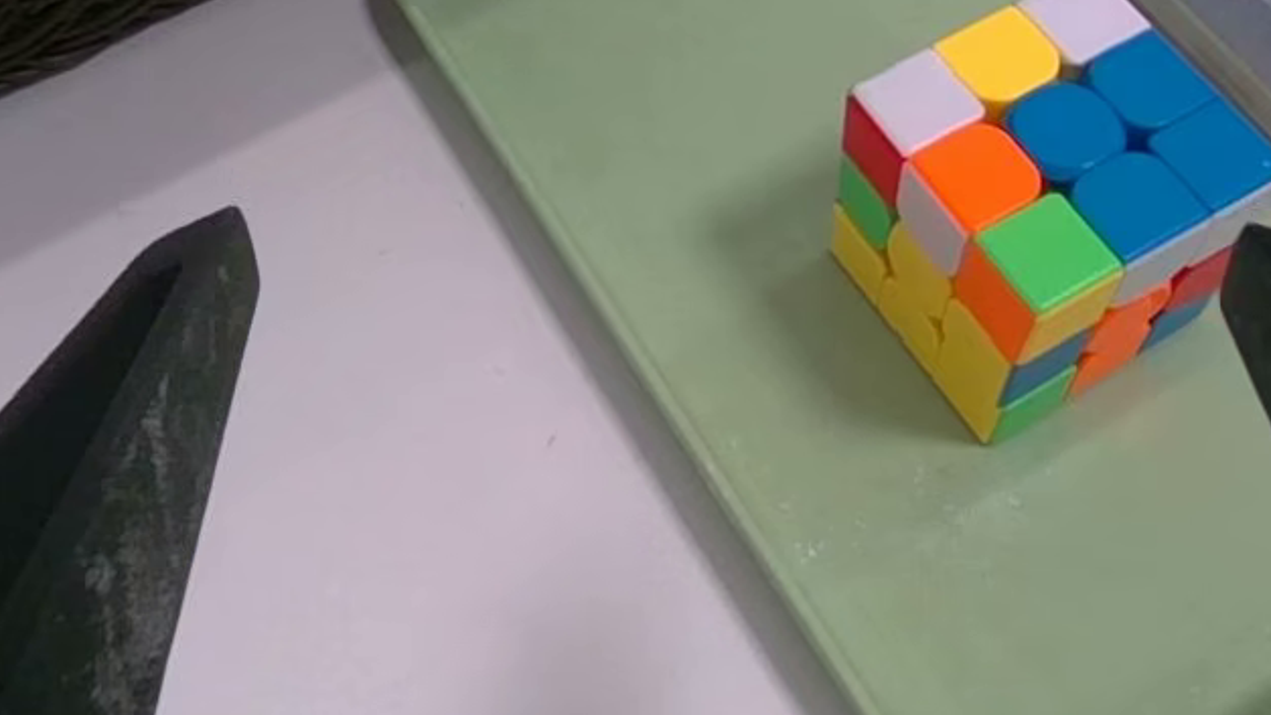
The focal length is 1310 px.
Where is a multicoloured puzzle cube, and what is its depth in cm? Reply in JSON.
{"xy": [1055, 177], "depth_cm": 22.2}
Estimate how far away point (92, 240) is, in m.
0.300
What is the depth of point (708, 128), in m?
0.298
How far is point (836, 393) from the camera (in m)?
0.265
